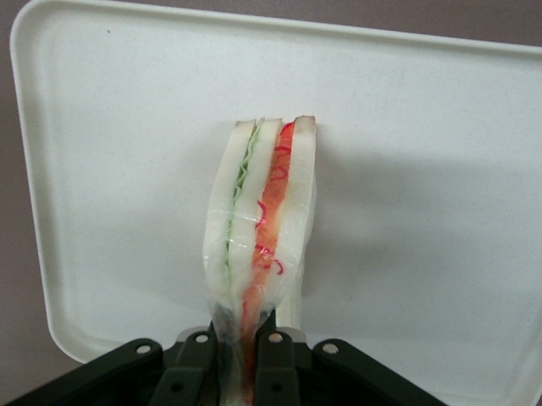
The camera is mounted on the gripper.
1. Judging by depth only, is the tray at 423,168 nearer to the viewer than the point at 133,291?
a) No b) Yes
b)
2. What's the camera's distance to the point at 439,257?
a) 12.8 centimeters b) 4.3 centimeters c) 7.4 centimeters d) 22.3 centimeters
d)
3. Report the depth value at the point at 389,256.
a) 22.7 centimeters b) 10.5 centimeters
a)
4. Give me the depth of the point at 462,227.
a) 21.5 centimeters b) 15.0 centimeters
a)
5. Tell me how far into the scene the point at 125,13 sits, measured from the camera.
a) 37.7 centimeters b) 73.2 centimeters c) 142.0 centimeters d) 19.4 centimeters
d)
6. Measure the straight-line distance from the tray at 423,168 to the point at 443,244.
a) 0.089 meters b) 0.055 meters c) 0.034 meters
b)
